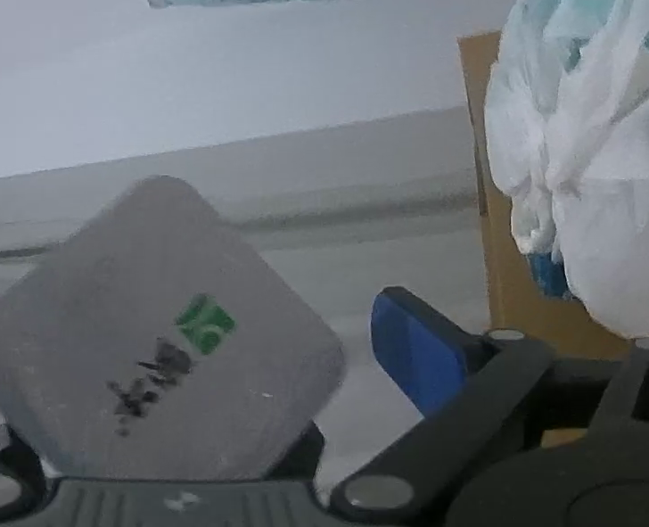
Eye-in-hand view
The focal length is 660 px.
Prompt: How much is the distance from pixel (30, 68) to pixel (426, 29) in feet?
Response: approximately 4.8 ft

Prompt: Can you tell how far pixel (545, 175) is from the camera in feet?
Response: approximately 0.9 ft

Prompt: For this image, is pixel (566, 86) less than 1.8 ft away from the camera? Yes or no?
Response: yes

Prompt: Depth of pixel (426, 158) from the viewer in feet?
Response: approximately 6.0 ft

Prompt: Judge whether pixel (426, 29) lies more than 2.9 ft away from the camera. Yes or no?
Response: yes

